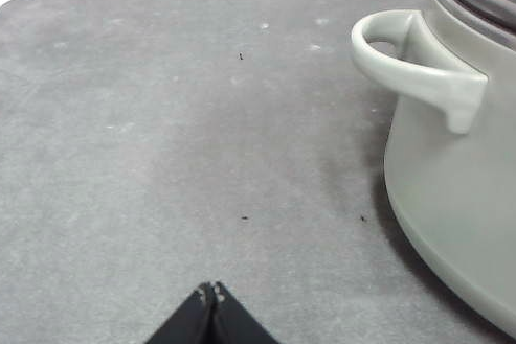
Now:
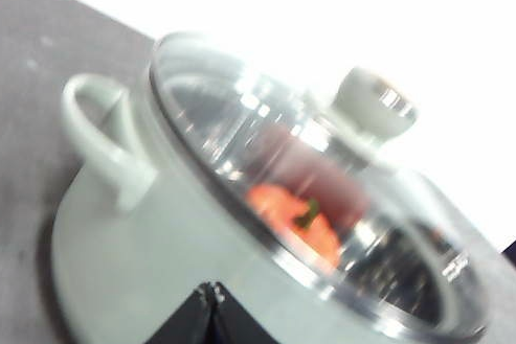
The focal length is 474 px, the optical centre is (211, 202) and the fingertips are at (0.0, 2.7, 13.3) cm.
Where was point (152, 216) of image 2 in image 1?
[500, 123]
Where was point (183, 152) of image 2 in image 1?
[513, 38]
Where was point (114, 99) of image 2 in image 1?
[407, 22]
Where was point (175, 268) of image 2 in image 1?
out of view
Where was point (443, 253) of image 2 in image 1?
out of view
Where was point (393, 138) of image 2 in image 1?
out of view
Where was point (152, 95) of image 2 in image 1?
out of view
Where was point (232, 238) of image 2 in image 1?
out of view
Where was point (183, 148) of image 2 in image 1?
[512, 35]
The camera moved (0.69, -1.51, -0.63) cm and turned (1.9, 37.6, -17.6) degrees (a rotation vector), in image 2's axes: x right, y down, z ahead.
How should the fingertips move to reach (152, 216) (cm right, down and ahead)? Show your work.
In image 1: (500, 123)
Lens distortion: small
Without the rotation = (500, 123) rotated by (-1.9, -37.6, 17.6) degrees = (169, 183)
Disparity in y = 183 − 216 = -33 px
Pixels from centre = 183 − 202 = -19 px
Depth = (focal length × move down − pixels from centre × move ahead) ÷ disparity = (474 × (-1.51) − (-19) × (-0.63)) ÷ (-33) = (-715.74 − 11.97) ÷ (-33) = -727.71 ÷ (-33) = 22.1 cm
Right of the camera = (x − centre x) × depth ÷ focal length = (152 − 211) × 22.1 ÷ 474 = -2.8 cm
Down from the camera = (y − centre y) × depth ÷ focal length = (216 − 202) × 22.1 ÷ 474 = 0.7 cm
Offset = (right, down, depth) − fingertips = (-2.8, 0.7, 22.1) − (0.0, 2.7, 13.3) = (-2.8, -2.0, 8.8) cm
Is that point where the fingertips would close? no
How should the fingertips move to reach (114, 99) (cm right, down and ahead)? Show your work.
In image 1: (407, 22)
Lens distortion: small
Without the rotation = (407, 22) rotated by (-1.9, -37.6, 17.6) degrees = (127, 68)
Disparity in y = 68 − 99 = -31 px
Pixels from centre = 68 − 202 = -134 px
Depth = (focal length × move down − pixels from centre × move ahead) ÷ disparity = (474 × (-1.51) − (-134) × (-0.63)) ÷ (-31) = (-715.74 − 84.42) ÷ (-31) = -800.16 ÷ (-31) = 25.8 cm
Right of the camera = (x − centre x) × depth ÷ focal length = (114 − 211) × 25.8 ÷ 474 = -5.3 cm
Down from the camera = (y − centre y) × depth ÷ focal length = (99 − 202) × 25.8 ÷ 474 = -5.6 cm
Offset = (right, down, depth) − fingertips = (-5.3, -5.6, 25.8) − (0.0, 2.7, 13.3) = (-5.3, -8.3, 12.5) cm
Is that point where the fingertips would close? no
